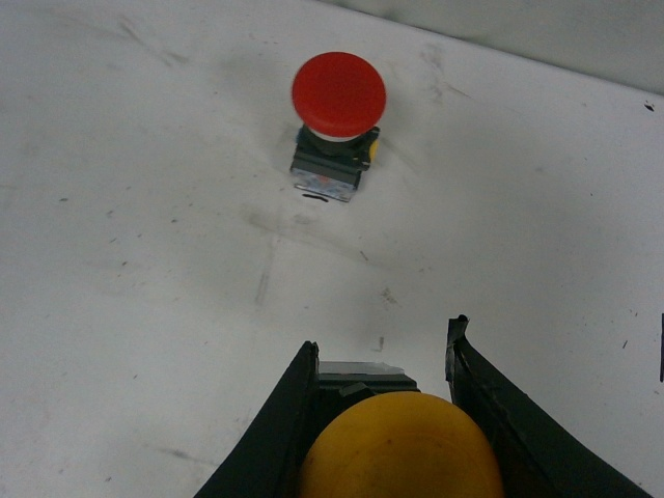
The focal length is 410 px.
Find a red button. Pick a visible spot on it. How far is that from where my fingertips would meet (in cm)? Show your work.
Where the fingertips would meet: at (364, 346), depth ≈ 10.0 cm
Red button: at (339, 98), depth ≈ 16.6 cm
Forward = object depth − fingertip depth = 16.6 − 10.0 = 6.6 cm
Right of the fingertips ≈ -0.5 cm
Down from the fingertips ≈ -8.5 cm
Total distance = √(forward² + right² + down²) = √(6.6² + (-0.5)² + (-8.5)²) = 10.8 cm
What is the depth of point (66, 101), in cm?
24.0
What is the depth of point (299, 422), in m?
0.07
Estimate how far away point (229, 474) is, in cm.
6.1
